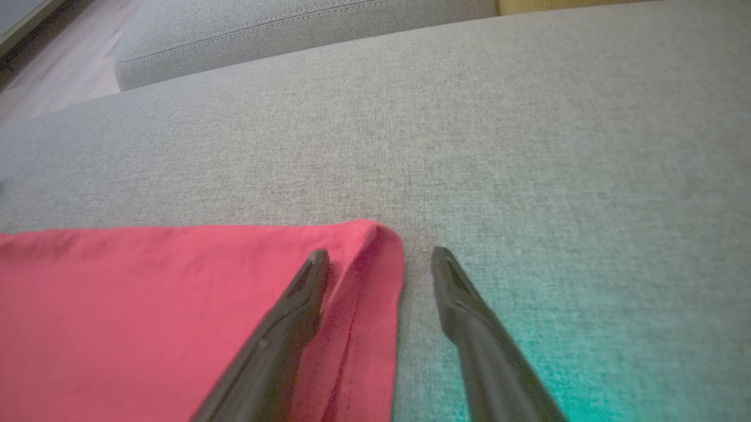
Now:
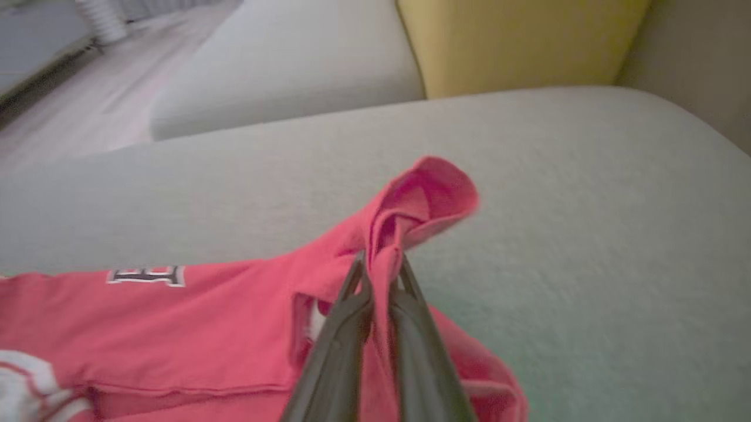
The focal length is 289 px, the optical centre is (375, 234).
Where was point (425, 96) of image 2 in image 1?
[498, 10]
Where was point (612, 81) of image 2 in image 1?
out of view
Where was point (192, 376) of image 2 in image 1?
out of view
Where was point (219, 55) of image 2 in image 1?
out of view
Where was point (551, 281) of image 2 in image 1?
out of view
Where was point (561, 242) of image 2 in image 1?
out of view
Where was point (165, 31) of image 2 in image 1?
out of view
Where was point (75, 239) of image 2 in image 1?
out of view
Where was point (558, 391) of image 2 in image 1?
out of view
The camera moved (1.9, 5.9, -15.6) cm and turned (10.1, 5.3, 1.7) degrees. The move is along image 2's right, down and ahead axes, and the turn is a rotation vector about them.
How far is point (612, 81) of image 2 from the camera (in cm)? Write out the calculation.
Match in image 1: out of view, so can't triangulate
Depth by eye ≈ 47.0 cm
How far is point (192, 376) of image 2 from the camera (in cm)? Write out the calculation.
Match in image 1: out of view, so can't triangulate
Depth by eye ≈ 17.1 cm
